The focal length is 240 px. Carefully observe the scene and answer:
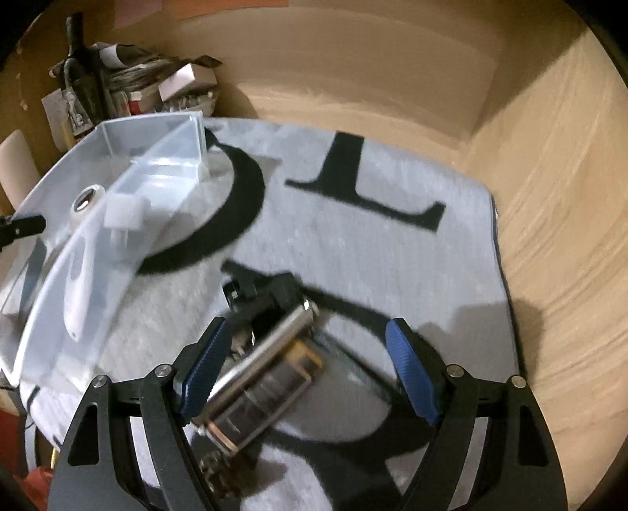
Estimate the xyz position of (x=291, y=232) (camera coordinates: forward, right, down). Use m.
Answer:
(0.200, -0.014, -0.024)

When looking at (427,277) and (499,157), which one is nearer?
(427,277)

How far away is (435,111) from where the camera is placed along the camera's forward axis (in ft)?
0.919

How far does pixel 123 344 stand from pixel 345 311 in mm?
161

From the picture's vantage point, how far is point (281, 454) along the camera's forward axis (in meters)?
0.103

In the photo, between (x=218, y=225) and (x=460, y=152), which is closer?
(x=218, y=225)

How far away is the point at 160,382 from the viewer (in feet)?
0.206

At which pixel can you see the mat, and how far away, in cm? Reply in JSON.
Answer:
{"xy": [353, 256], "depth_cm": 19.1}

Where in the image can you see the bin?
(59,315)

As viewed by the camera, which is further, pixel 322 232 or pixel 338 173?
pixel 338 173

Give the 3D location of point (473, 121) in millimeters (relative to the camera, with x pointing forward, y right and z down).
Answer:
(265, 259, -217)

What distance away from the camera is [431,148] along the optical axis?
330mm

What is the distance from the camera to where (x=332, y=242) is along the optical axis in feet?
0.647

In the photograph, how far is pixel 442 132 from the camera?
0.994 ft

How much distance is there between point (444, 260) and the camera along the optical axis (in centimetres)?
19.8

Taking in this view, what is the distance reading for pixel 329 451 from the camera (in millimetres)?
106

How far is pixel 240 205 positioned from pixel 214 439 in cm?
18.7

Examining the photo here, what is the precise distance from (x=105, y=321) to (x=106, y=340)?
0.052 feet

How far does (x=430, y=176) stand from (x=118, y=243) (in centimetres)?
34.2
